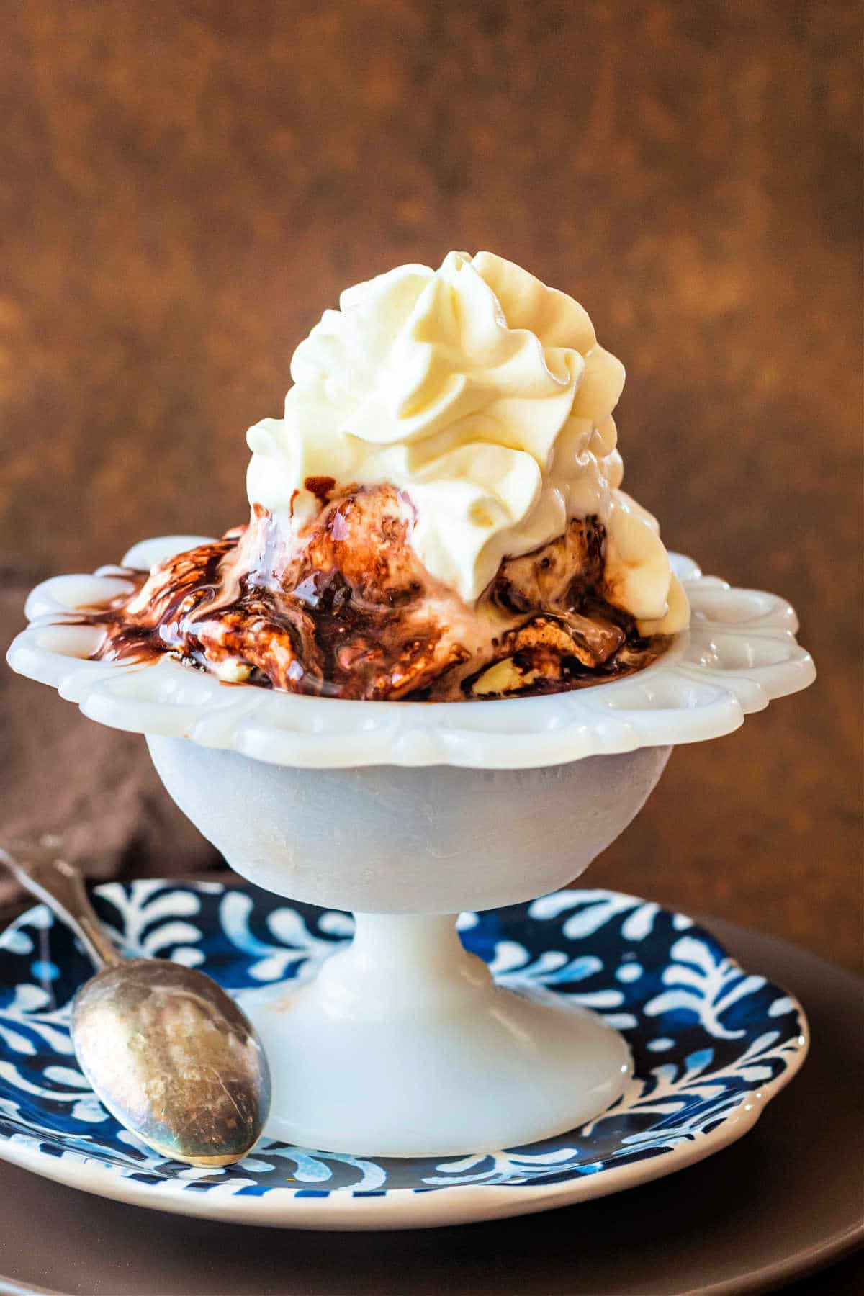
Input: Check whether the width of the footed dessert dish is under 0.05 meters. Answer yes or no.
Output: no
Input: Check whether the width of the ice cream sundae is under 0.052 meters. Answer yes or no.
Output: no
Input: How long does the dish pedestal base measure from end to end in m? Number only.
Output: 0.069
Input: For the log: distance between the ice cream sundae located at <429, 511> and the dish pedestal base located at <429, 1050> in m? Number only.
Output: 0.103
